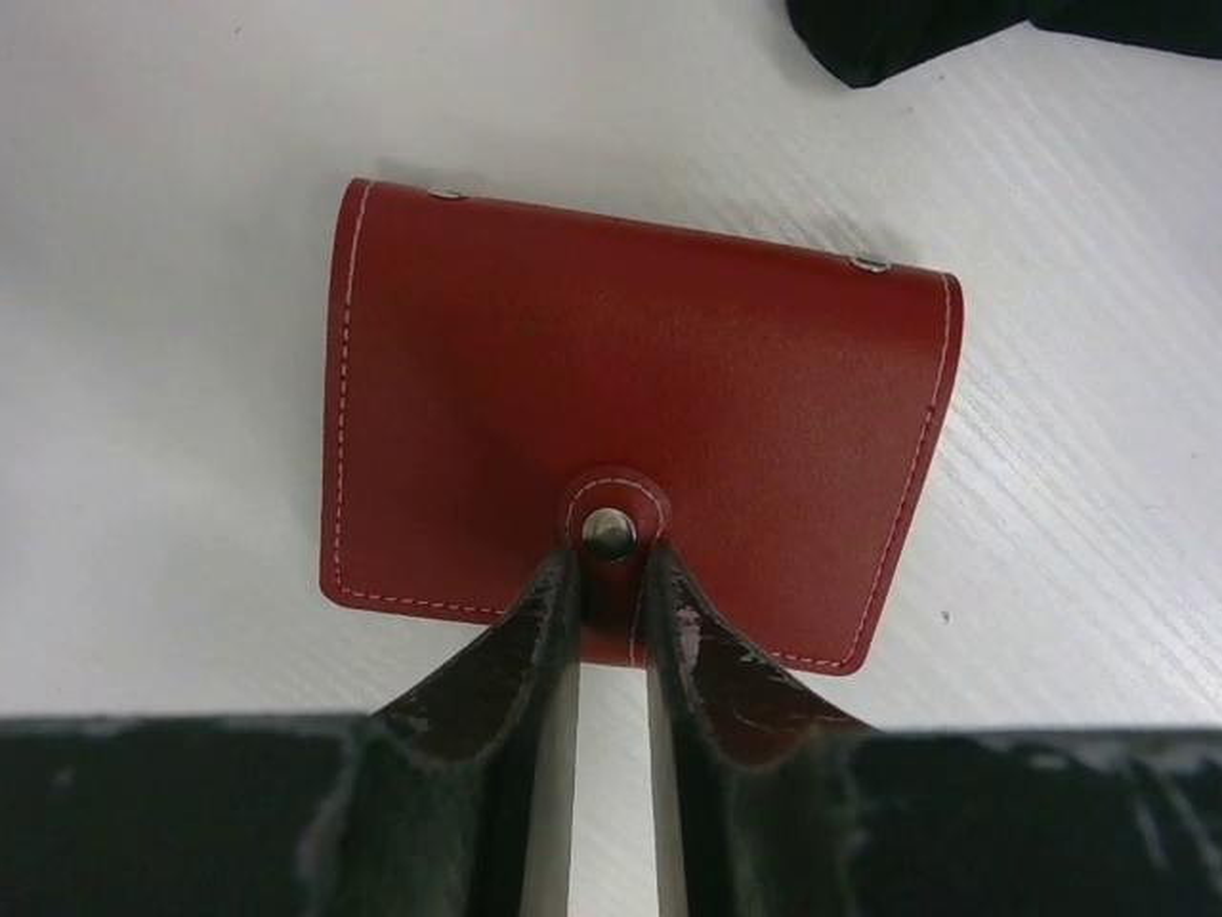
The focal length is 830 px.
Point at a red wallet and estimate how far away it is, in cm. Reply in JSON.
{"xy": [590, 362], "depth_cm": 13.6}
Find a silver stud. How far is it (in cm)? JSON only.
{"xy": [608, 526], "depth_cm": 14.0}
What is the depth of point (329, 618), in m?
0.16
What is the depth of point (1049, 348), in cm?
16.1
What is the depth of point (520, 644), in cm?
9.7
